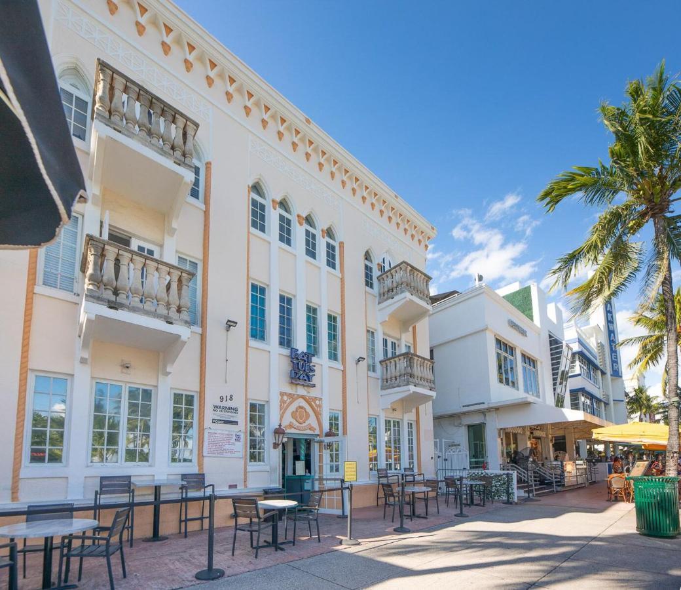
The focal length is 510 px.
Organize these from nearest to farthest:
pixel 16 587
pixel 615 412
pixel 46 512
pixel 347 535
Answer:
pixel 16 587 < pixel 46 512 < pixel 347 535 < pixel 615 412

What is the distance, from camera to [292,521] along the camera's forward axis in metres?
12.0

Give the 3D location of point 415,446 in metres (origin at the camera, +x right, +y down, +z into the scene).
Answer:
(2.76, 5.59, 18.95)

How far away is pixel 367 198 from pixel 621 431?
39.8ft

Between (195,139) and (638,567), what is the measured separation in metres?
12.6

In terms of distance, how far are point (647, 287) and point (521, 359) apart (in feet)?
37.7

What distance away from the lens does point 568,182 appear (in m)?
15.2

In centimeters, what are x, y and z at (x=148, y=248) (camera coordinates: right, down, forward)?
(-433, -104, 1158)

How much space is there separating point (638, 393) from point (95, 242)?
6896cm

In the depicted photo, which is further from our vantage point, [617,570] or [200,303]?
[200,303]

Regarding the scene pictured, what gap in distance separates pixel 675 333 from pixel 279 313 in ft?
35.3

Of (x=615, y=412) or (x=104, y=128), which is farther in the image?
(x=615, y=412)

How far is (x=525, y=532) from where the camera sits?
10.8 metres

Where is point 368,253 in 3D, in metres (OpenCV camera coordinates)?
(1.03, -1.54, 19.09)

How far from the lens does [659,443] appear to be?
18.4 metres

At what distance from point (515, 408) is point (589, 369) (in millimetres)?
18034

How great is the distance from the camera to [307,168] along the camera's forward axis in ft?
54.4

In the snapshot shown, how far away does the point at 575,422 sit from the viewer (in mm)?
22391

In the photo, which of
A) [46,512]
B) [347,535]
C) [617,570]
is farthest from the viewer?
[347,535]

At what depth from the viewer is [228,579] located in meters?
7.14

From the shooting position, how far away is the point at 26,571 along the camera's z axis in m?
7.42

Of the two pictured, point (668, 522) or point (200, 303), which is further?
point (200, 303)

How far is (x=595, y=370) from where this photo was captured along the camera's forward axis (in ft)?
125
